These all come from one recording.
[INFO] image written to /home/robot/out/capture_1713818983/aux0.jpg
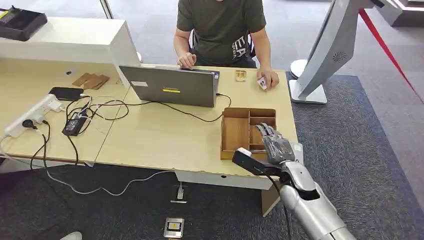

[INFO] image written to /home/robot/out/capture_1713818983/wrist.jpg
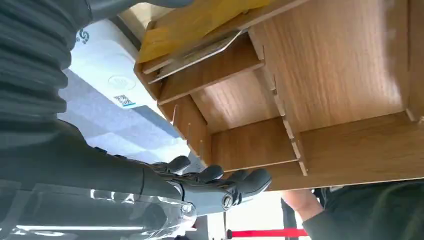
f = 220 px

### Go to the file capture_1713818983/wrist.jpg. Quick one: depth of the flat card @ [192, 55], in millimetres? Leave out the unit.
159

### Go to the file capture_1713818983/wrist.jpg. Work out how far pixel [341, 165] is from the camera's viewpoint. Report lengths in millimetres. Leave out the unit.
204

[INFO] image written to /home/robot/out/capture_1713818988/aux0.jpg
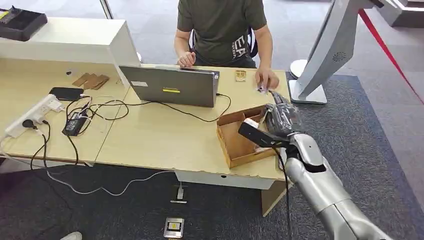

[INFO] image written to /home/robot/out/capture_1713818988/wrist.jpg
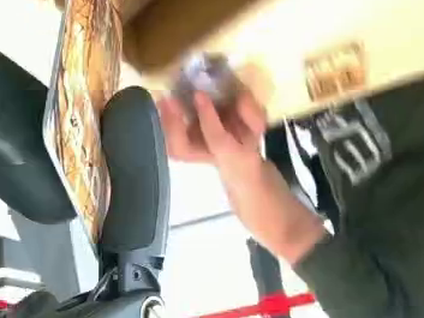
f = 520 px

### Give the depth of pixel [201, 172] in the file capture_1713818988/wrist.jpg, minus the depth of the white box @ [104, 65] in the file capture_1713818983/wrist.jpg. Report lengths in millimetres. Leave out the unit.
2550

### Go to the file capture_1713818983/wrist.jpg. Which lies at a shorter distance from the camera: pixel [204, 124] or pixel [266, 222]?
pixel [204, 124]

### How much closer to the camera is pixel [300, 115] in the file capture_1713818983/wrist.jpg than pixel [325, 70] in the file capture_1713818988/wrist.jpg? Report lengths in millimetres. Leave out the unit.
340

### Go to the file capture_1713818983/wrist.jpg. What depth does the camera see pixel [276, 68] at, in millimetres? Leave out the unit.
191

